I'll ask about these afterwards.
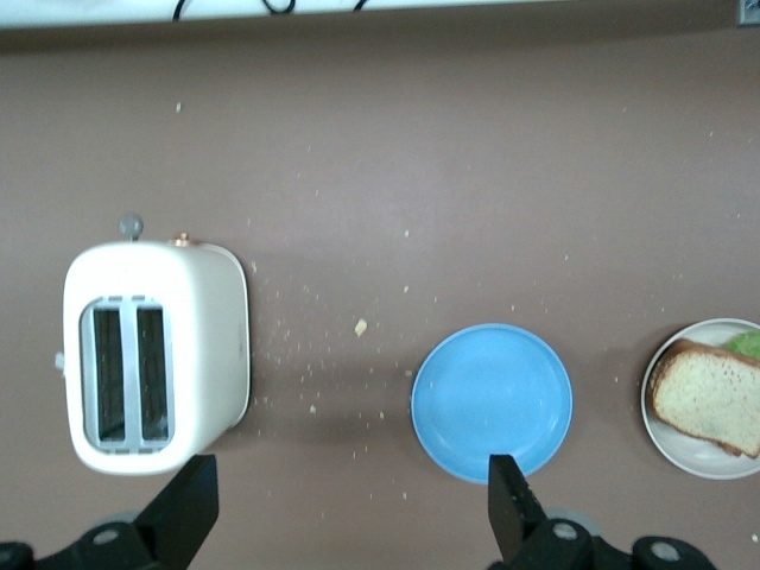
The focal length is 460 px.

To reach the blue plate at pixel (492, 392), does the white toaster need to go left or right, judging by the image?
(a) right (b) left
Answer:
a
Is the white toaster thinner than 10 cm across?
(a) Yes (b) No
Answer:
b
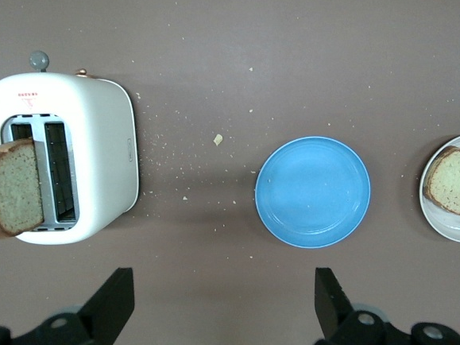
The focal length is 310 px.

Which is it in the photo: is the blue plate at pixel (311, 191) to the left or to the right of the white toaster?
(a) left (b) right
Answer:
b
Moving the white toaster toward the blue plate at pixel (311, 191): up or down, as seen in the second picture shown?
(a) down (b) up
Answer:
a
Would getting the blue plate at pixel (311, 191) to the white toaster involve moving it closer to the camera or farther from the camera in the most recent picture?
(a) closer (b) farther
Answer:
a
